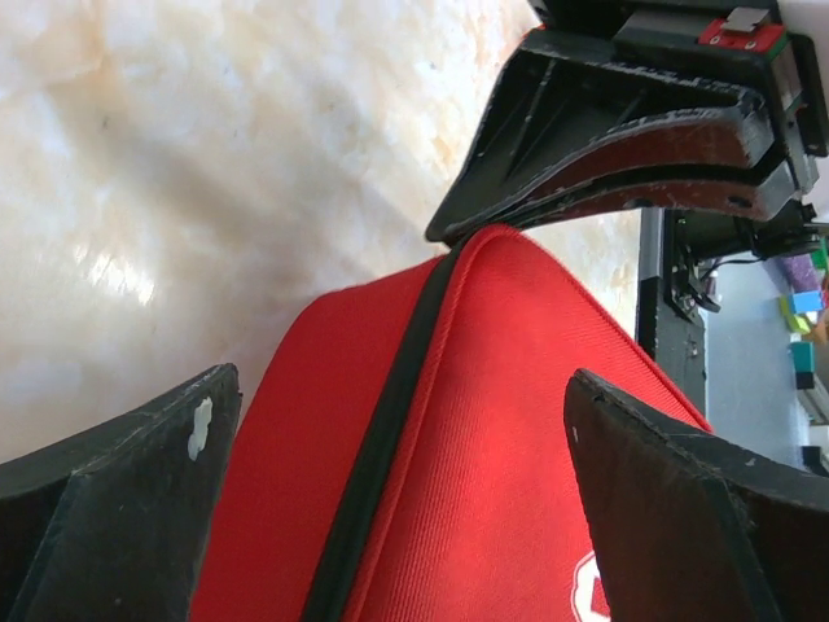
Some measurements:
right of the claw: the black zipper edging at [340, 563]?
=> no
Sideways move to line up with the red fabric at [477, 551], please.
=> That's 0.9 inches to the right.
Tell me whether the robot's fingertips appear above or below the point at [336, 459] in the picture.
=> In the picture, the robot's fingertips are above the point at [336, 459].
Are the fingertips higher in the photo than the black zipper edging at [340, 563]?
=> Yes.
